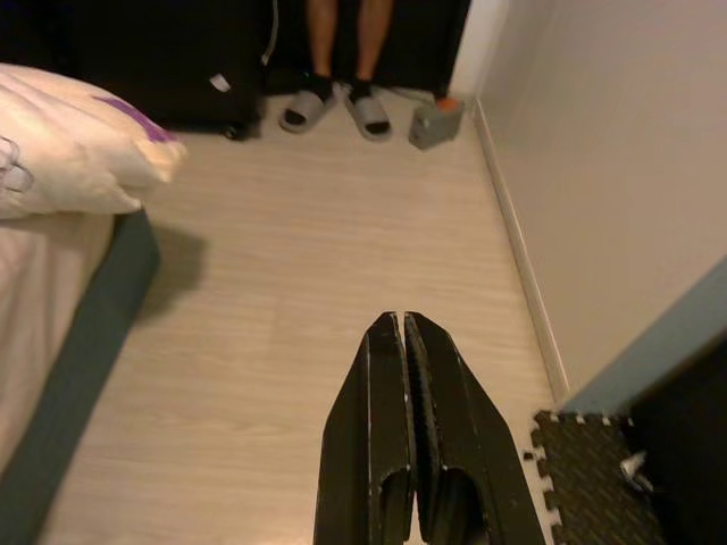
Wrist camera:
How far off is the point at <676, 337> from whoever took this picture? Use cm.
~67.0 cm.
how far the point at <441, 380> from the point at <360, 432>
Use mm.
~18 mm.
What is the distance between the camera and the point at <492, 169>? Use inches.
~53.0 in.
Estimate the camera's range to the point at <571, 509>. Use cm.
~76.0 cm.
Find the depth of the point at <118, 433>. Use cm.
~79.5 cm.
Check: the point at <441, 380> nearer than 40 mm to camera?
No.
